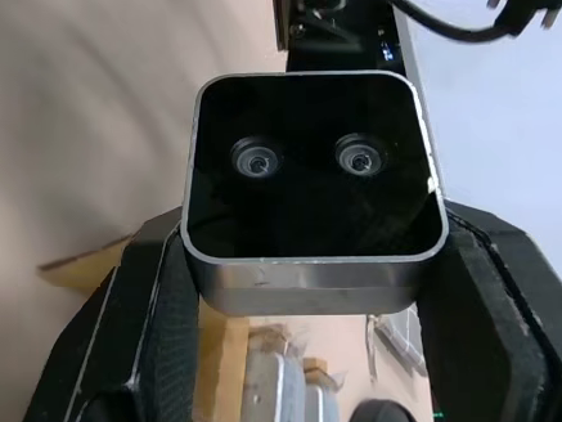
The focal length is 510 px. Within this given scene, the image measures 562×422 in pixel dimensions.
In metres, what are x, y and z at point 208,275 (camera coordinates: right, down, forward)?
(-0.012, 0.011, 0.086)

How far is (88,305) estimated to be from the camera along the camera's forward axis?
69mm

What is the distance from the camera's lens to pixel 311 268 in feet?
0.278

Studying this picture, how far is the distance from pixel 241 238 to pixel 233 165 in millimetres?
16

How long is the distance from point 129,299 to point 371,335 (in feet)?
1.308

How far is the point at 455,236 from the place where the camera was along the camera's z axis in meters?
0.082

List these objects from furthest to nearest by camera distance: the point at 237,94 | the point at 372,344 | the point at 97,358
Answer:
the point at 372,344 > the point at 237,94 > the point at 97,358

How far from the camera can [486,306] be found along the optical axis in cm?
6.6

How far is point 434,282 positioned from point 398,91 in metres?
0.039

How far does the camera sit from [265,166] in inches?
3.70

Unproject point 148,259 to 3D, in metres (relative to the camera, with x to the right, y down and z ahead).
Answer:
(-0.020, 0.007, 0.077)

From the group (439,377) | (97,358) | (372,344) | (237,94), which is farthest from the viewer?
(372,344)

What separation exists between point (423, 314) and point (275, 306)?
0.026 meters

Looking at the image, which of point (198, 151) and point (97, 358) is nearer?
point (97, 358)

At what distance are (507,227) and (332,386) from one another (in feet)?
0.696

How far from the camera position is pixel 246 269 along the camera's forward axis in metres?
0.084

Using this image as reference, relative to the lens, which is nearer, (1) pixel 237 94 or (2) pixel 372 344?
(1) pixel 237 94

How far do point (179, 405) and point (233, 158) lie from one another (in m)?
0.044

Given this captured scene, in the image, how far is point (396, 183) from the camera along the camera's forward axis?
91 millimetres

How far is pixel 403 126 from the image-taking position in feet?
0.320

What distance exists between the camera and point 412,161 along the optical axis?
3.66 inches

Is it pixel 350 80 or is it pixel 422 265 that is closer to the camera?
pixel 422 265

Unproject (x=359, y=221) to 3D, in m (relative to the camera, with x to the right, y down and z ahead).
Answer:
(0.013, 0.002, 0.087)
